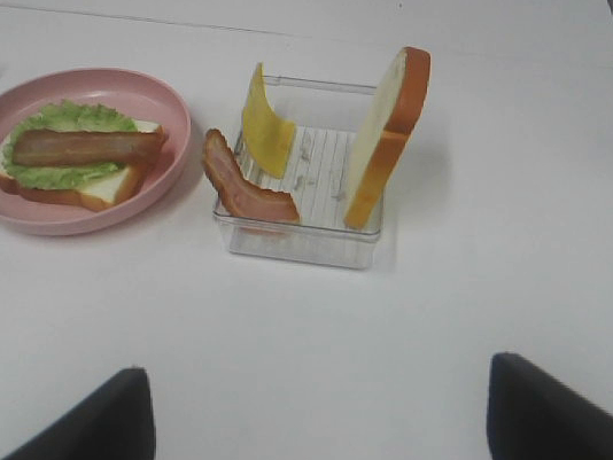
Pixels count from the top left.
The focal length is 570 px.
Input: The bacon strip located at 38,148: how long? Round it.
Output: It measures roughly 13 cm.
